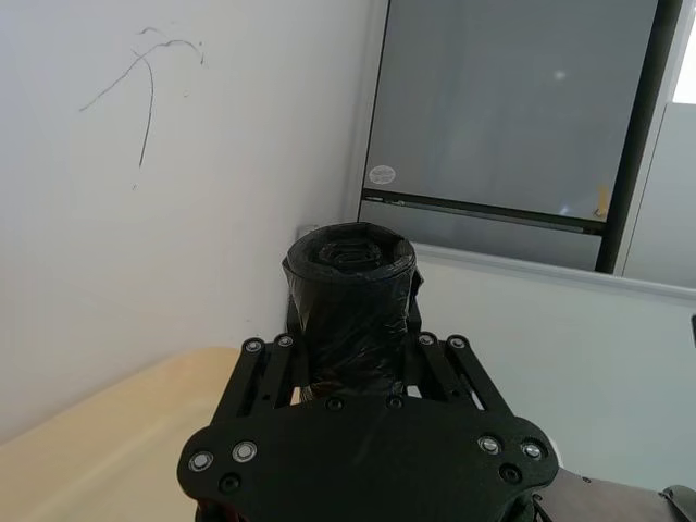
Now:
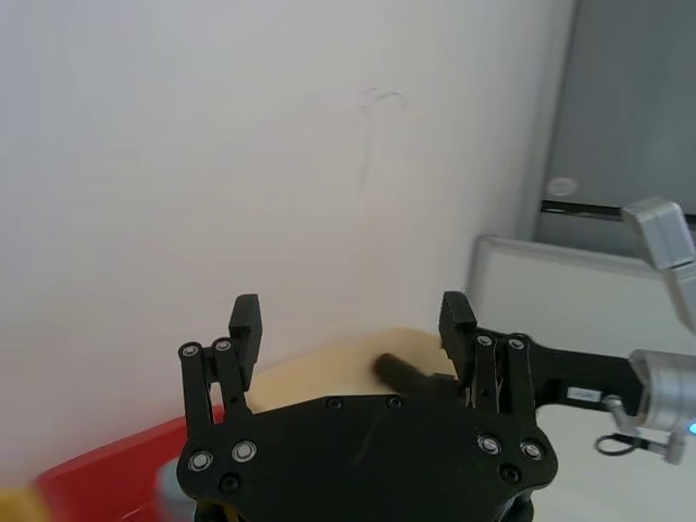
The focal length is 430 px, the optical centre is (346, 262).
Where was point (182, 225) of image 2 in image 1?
out of view
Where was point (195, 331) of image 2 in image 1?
out of view
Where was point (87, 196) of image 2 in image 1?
out of view
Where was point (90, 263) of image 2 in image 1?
out of view
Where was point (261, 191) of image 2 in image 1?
[32, 159]
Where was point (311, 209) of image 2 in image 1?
[120, 188]
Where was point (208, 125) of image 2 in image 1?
out of view
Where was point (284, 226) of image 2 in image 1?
[76, 211]
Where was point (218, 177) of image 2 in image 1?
out of view
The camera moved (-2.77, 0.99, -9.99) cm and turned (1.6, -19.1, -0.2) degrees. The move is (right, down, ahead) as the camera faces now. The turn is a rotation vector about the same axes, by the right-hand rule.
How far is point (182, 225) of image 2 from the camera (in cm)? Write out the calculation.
Same point in image 1: out of view, so can't triangulate
Depth by eye ≈ 44.2 cm
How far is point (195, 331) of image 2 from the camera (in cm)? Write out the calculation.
Same point in image 1: out of view, so can't triangulate
Depth by eye ≈ 48.2 cm
